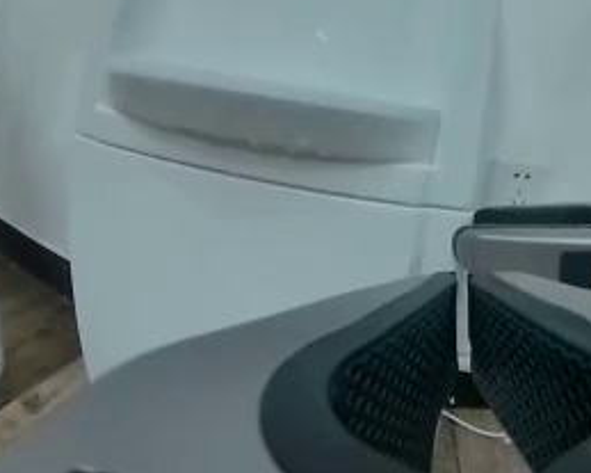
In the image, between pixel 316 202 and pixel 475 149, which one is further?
pixel 316 202

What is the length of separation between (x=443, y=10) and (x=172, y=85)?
174 mm

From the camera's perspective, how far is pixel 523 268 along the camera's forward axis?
0.16m

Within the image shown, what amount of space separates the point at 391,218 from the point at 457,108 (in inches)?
2.99

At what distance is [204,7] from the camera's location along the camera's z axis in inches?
9.28

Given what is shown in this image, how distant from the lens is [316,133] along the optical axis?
183mm

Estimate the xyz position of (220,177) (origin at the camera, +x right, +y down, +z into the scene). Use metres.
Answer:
(-0.047, -0.035, 0.228)

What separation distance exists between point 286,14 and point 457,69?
0.13 meters

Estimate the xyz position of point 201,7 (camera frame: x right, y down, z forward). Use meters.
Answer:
(-0.083, -0.158, 0.236)

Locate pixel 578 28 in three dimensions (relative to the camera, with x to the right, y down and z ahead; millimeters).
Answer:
(382, -279, 306)

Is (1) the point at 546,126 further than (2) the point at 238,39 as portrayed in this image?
Yes

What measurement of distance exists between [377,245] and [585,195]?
39.2 centimetres

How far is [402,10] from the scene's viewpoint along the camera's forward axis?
18.7cm

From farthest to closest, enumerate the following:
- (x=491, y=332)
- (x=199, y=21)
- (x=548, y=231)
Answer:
1. (x=199, y=21)
2. (x=548, y=231)
3. (x=491, y=332)

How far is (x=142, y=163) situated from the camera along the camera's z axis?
0.25 meters

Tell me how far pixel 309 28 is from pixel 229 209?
0.424 ft

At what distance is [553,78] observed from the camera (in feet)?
1.13

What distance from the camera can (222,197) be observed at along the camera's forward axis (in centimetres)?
23.4

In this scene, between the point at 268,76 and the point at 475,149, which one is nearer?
the point at 475,149

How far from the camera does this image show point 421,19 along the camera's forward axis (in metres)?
0.18

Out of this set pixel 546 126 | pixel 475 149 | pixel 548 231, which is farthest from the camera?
pixel 546 126

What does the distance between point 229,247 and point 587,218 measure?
23.2 centimetres

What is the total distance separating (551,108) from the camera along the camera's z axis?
1.182ft
